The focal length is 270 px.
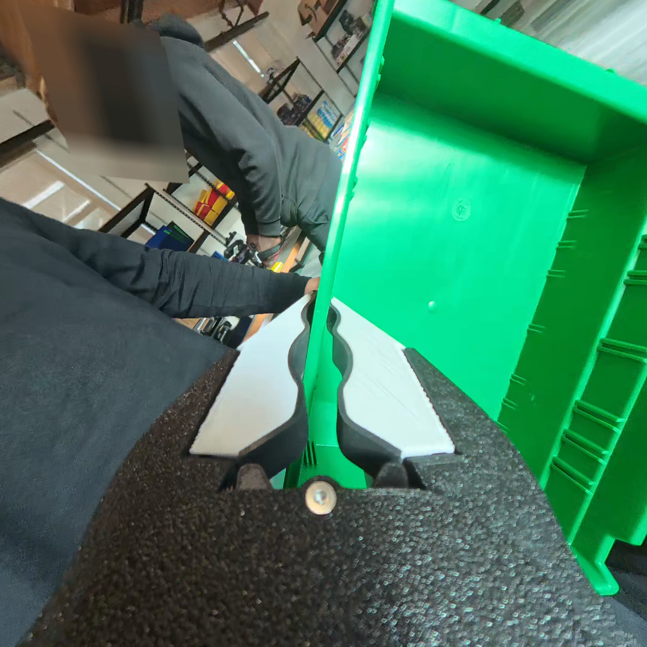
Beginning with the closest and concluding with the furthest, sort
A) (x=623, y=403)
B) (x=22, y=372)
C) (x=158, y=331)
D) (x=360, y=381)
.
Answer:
(x=360, y=381) < (x=623, y=403) < (x=22, y=372) < (x=158, y=331)

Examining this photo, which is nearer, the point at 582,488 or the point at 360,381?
the point at 360,381

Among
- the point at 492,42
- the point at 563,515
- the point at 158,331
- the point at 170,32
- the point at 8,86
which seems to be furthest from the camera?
the point at 8,86

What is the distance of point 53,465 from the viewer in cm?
20.9

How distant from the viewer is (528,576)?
0.139 ft

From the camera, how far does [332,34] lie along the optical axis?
498.7 cm

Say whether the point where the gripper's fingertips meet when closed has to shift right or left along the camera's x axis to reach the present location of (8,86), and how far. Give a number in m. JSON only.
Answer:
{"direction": "left", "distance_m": 2.974}

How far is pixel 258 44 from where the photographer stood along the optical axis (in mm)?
4893

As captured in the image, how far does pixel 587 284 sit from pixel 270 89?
6080mm

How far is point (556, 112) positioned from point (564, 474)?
24.7 cm

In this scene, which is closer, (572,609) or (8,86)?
(572,609)

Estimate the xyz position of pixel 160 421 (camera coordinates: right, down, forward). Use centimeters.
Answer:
(-4.2, 2.5, 7.0)

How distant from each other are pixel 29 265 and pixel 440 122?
403mm

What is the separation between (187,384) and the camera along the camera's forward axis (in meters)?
0.32

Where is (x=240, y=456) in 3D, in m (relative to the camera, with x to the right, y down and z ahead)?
(-0.019, 0.031, 0.063)

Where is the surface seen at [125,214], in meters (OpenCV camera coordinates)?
(-1.790, -0.984, 2.451)

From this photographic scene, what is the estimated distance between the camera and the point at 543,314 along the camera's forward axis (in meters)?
0.23

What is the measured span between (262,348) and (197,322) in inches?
58.42

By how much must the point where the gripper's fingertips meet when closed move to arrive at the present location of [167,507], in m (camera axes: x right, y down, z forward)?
(-0.030, 0.050, -0.099)

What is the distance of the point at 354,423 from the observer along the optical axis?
70 mm

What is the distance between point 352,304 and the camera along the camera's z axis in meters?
0.20

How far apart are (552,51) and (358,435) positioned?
222 mm

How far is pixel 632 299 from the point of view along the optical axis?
7.00 inches

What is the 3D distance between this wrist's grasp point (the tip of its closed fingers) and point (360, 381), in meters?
0.08

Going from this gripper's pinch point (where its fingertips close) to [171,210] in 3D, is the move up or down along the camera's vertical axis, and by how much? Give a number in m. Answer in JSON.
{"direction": "up", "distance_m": 1.389}

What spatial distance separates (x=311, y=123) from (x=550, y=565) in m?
6.08

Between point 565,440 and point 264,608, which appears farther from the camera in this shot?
point 565,440
